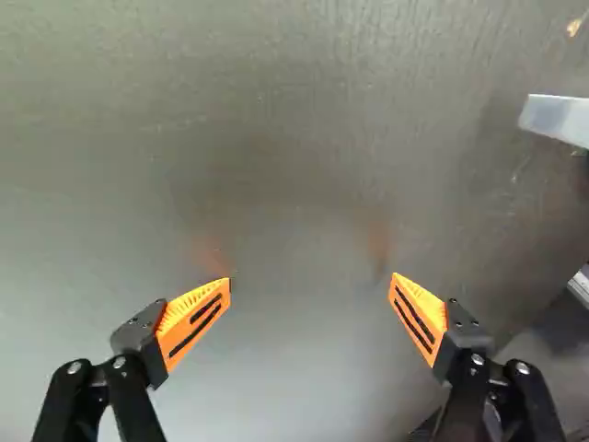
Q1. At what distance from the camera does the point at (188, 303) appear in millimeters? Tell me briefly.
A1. 139 mm from the camera.

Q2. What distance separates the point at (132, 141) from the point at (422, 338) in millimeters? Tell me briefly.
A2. roughly 202 mm

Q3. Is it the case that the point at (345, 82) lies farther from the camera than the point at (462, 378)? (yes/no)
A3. Yes.

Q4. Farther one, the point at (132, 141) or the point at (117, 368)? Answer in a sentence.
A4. It would be the point at (132, 141).

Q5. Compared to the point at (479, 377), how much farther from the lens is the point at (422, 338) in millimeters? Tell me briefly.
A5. About 40 mm.

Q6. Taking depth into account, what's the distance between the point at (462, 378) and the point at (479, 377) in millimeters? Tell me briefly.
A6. About 9 mm.

